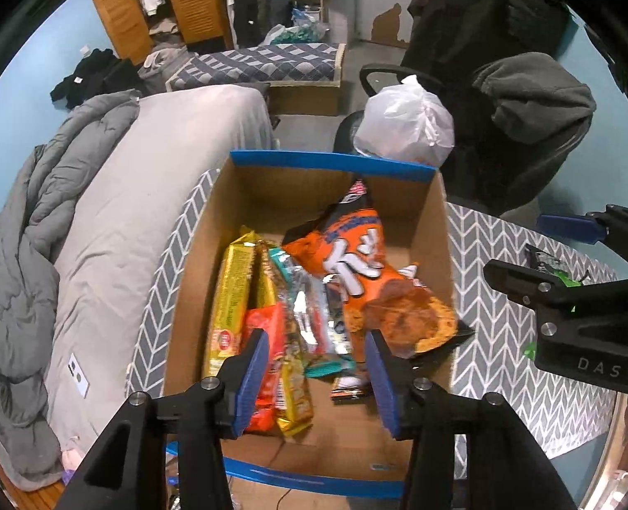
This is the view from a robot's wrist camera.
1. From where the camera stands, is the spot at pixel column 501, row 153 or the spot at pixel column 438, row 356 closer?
the spot at pixel column 438, row 356
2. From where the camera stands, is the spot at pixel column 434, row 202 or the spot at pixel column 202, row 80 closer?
the spot at pixel column 434, row 202
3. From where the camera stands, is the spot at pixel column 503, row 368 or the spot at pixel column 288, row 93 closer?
the spot at pixel column 503, row 368
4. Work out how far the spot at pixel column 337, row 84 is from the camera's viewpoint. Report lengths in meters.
1.182 meters
